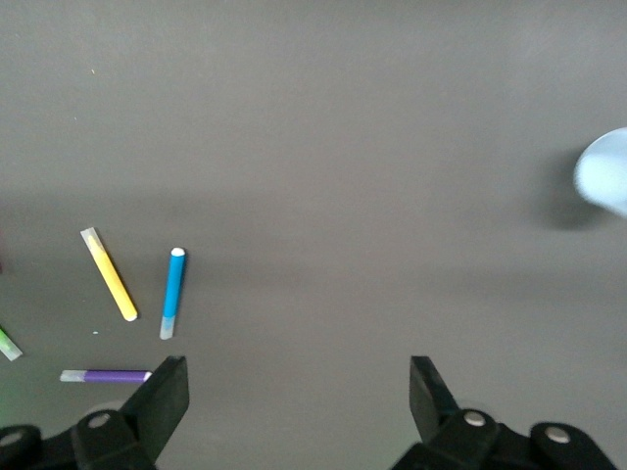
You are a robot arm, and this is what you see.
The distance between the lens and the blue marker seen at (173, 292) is 0.479 m.
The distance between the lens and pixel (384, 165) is 0.419 m.
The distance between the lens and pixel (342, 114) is 0.403 m.
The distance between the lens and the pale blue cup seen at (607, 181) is 0.396 m.
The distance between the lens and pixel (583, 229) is 0.428 m.
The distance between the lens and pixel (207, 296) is 0.489 m.
